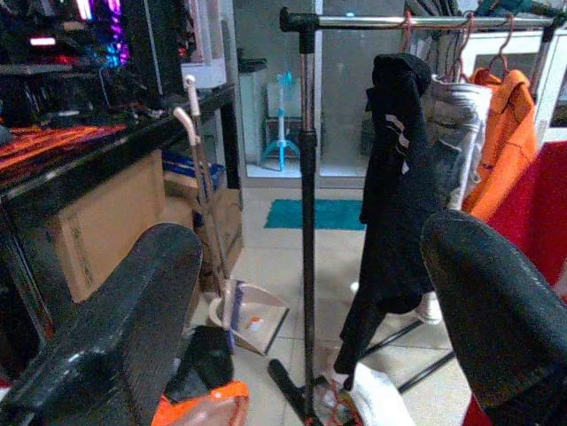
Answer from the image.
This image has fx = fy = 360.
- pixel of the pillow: not in frame
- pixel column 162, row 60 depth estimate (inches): 39
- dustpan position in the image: column 252, row 314
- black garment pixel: column 399, row 177
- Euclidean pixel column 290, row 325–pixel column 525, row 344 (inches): 46
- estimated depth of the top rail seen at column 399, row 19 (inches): 23
